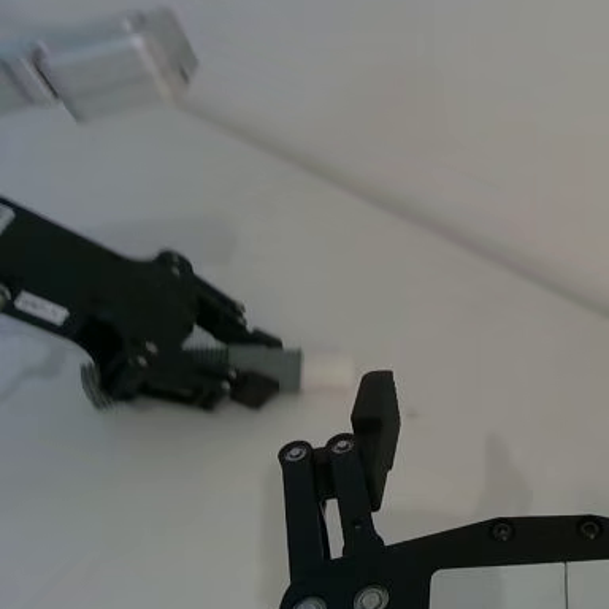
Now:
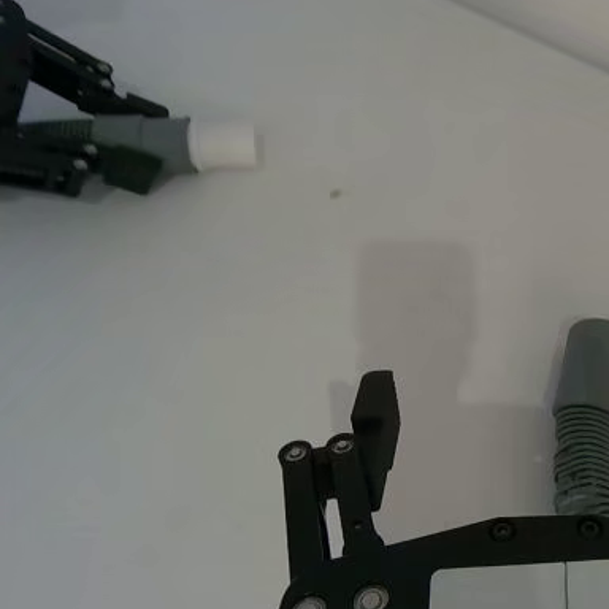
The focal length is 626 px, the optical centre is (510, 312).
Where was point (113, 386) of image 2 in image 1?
[223, 582]
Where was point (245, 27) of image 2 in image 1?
[337, 274]
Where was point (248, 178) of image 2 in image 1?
[340, 398]
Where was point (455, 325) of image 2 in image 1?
hidden
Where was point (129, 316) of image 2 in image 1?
[240, 517]
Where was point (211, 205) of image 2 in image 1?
[311, 420]
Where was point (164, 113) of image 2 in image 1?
[279, 344]
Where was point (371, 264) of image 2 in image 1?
[444, 476]
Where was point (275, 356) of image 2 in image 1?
hidden
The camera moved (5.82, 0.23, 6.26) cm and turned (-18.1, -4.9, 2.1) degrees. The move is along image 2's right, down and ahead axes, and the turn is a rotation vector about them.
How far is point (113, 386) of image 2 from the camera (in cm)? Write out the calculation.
Match in image 1: (223, 582)
Lens distortion: small
With the camera's turn undone = (223, 582) rotated by (18.1, 4.9, -2.1) degrees = (311, 372)
Shift in x = 311 - 113 = 198 px
Pixels from centre = 311 - 510 = -199 px
Depth = (focal length * move right - pixels from centre * move ahead) / shift = (626 * 5.82 - (-199) * 6.26) / 198 = (3643.32 - (-1245.74)) / 198 = 4889.06 / 198 = 24.7 cm
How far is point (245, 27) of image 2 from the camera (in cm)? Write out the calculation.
Match in image 1: (337, 274)
Lens distortion: small
With the camera's turn undone = (337, 274) rotated by (18.1, 4.9, -2.1) degrees = (379, 73)
Shift in x = 379 - 245 = 134 px
Pixels from centre = 379 - 510 = -131 px
Depth = (focal length * move right - pixels from centre * move ahead) / shift = (626 * 5.82 - (-131) * 6.26) / 134 = (3643.32 - (-820.06)) / 134 = 4463.38 / 134 = 33.3 cm
